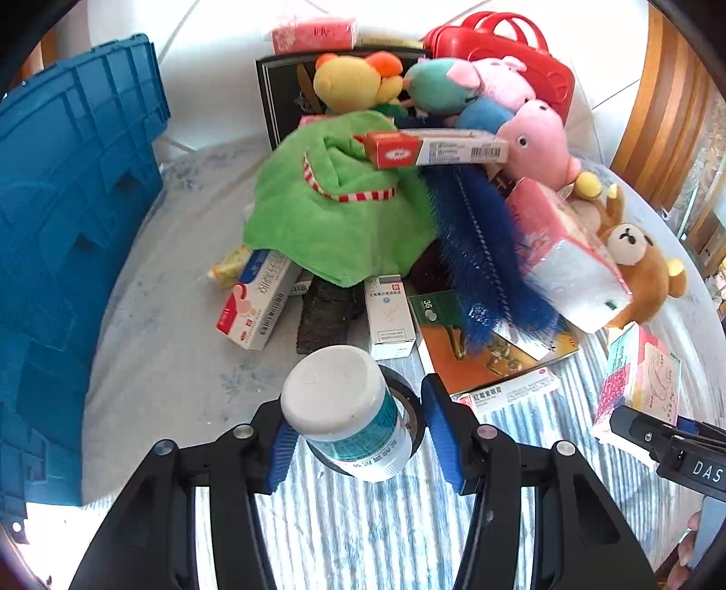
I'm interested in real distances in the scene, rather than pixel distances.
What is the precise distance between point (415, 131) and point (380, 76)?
0.13 metres

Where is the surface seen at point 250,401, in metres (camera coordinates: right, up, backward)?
(-0.086, -0.073, -0.193)

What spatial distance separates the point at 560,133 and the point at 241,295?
13.09 inches

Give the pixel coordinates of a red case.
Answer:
(508, 50)

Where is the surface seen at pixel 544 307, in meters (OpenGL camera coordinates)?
(0.120, -0.001, -0.157)

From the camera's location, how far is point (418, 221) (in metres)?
0.23

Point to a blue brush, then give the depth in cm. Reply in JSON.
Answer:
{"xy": [481, 241], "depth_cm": 18.1}

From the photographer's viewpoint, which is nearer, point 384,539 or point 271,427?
point 271,427

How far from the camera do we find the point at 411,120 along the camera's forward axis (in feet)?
0.97

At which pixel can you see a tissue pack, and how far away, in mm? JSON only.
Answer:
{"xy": [567, 259], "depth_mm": 132}

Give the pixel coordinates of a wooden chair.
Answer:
[658, 114]

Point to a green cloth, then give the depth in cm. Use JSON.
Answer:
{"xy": [336, 213], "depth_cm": 19.0}

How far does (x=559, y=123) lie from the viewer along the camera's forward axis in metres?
0.17

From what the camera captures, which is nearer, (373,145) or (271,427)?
(271,427)

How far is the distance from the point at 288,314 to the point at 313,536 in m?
0.18

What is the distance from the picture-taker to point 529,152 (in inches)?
8.05

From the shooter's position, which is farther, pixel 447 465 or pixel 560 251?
pixel 560 251

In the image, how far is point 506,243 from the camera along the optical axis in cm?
17.2

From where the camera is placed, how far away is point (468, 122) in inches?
10.80

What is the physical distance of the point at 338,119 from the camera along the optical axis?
25.3 cm

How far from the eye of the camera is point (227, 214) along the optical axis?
316 mm

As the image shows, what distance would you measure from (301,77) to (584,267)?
43.2cm

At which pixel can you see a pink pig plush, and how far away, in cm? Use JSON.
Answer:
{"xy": [536, 141], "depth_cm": 19.4}
